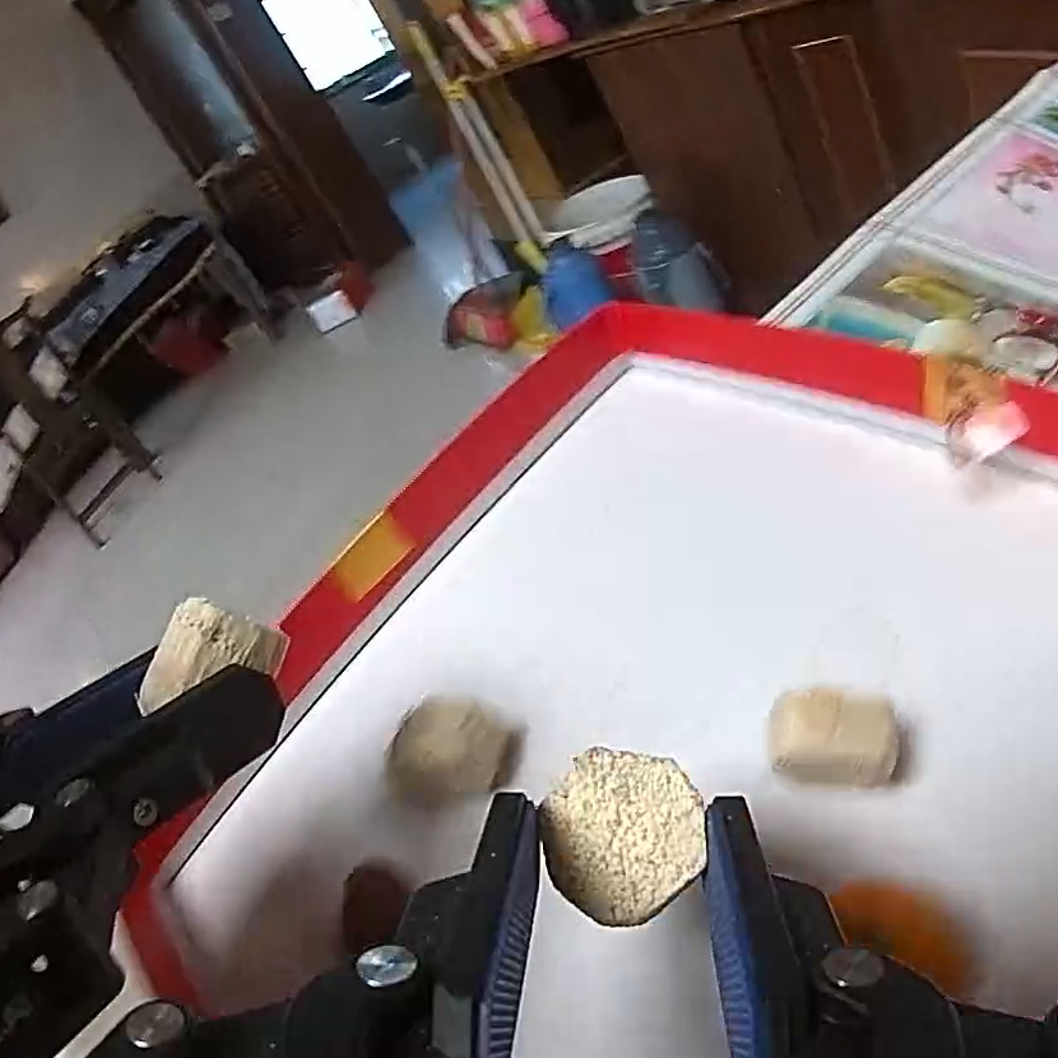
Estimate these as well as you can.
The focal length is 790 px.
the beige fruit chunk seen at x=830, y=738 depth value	143 millimeters.
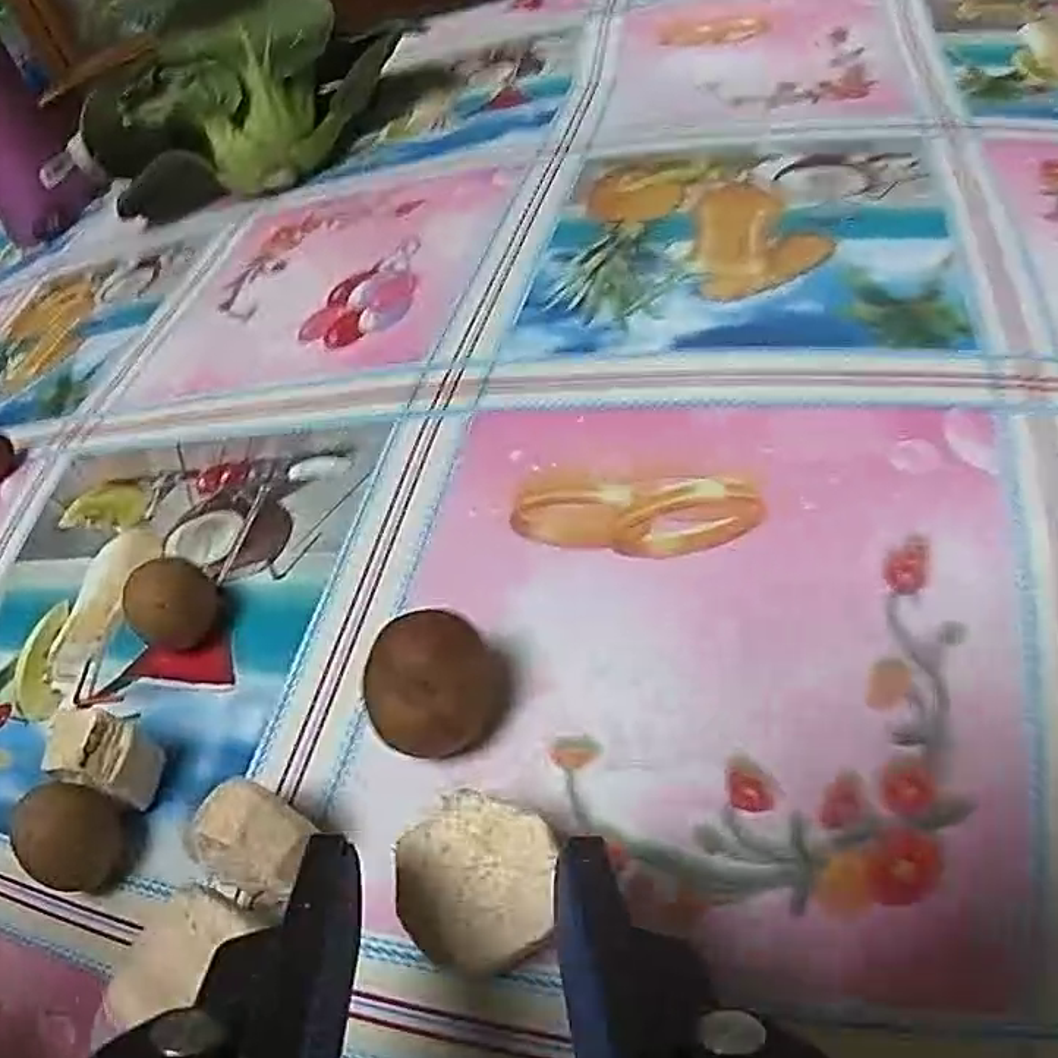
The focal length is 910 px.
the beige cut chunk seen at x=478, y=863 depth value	134 millimeters.
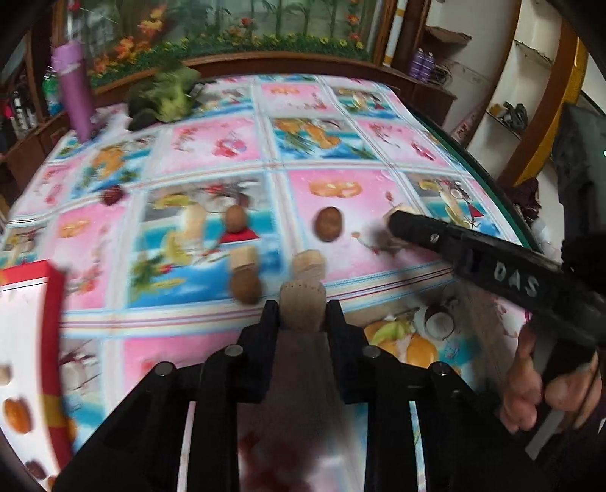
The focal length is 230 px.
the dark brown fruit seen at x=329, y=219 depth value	169 millimeters.
